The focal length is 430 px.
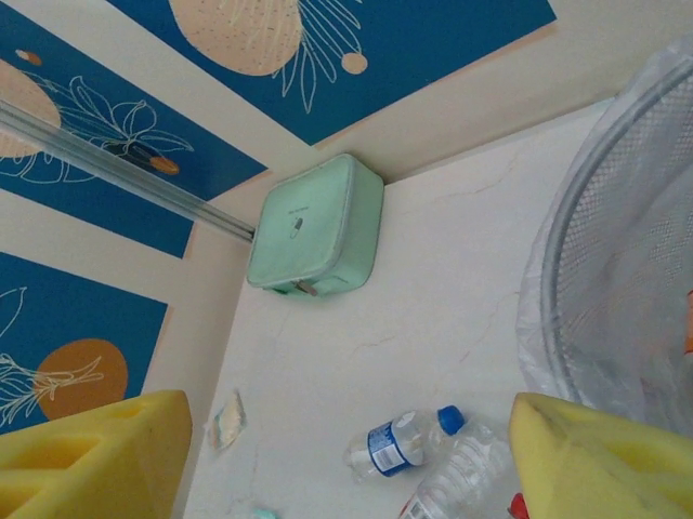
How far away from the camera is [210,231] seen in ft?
3.42

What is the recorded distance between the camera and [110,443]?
0.222 ft

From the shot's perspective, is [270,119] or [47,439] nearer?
[47,439]

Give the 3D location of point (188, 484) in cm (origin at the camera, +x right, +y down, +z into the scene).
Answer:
(-32.0, 46.5, 86.9)

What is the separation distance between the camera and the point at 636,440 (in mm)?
71

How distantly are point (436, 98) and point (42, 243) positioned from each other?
0.74 metres

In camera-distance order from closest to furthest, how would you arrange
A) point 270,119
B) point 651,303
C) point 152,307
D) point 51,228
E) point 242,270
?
point 651,303
point 270,119
point 51,228
point 152,307
point 242,270

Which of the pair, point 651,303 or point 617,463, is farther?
point 651,303

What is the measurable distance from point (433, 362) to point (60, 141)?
79.9 centimetres

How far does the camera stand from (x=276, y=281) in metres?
0.73

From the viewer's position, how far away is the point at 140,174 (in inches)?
35.80

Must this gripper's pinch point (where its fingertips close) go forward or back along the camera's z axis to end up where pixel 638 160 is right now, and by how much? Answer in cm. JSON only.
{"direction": "forward", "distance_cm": 12.1}

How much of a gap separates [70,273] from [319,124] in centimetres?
55.8

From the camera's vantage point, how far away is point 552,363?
18.7 cm

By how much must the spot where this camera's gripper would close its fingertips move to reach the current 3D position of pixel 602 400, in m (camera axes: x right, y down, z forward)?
(0.117, 0.031, 0.100)

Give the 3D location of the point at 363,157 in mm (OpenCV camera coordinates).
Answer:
(33, -181, 751)

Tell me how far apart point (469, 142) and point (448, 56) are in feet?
0.56

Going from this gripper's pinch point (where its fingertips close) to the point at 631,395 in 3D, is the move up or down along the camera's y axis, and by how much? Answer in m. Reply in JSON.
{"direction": "down", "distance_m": 0.037}

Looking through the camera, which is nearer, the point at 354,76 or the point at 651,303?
the point at 651,303

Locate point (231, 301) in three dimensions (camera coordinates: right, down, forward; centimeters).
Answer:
(-27.9, 10.3, 105.0)

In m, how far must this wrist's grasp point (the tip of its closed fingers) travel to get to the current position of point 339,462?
0.57

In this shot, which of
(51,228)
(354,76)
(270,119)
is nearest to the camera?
(354,76)

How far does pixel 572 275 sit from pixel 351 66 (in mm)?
458

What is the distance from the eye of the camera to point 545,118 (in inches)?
23.52

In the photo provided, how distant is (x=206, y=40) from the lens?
564 mm

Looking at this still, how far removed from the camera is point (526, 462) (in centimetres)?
8.7

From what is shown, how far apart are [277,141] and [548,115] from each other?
0.43 metres
